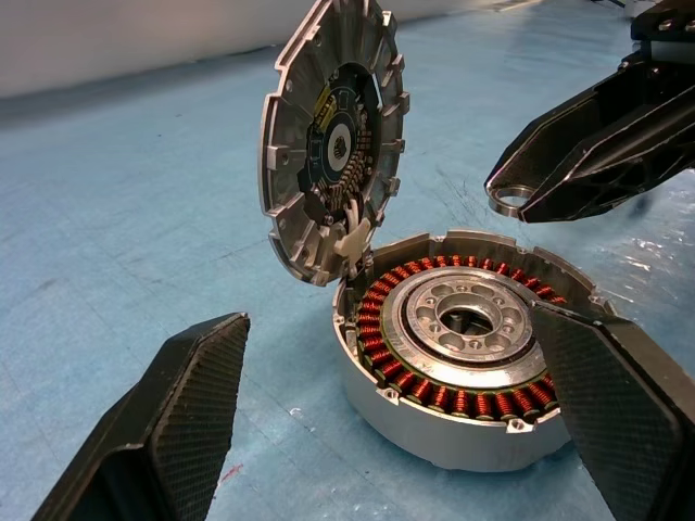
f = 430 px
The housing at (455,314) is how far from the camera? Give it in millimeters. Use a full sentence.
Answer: From the viewpoint of this photo, the housing at (455,314) is 158 millimeters away.
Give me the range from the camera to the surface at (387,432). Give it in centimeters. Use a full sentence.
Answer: Along the camera's viewing axis, the surface at (387,432) is 12.7 centimeters out.
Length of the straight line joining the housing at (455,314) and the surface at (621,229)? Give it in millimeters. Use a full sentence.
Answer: The distance separating the housing at (455,314) and the surface at (621,229) is roughly 139 millimeters.
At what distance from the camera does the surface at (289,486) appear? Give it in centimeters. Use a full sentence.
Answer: Measured from the camera, the surface at (289,486) is 12.7 centimeters away.
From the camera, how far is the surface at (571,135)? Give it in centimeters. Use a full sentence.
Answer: In camera coordinates, the surface at (571,135) has a depth of 15.8 centimeters.
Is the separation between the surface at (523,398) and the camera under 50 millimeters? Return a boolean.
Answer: False
